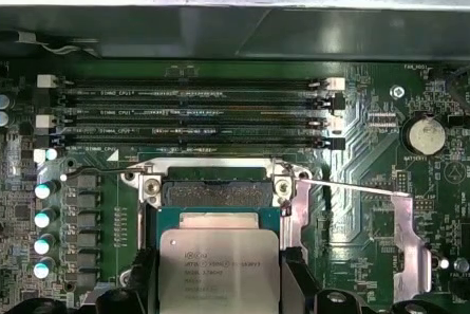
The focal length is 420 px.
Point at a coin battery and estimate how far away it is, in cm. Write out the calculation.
Location: (425, 134)
Edges: (405, 136), (446, 136)
Size in the image = 446 - 405 = 41 px
Physical size ≈ 2.3 cm
Depth = focal length * physical size / size in the image = 420 * 2.3 / 41 = 23.6 cm
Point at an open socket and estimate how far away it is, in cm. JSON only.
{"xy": [217, 191], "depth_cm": 22.4}
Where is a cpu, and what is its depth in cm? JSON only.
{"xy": [217, 279], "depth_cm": 14.7}
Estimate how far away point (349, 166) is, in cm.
22.9
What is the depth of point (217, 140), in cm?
22.6
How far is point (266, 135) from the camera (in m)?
0.226
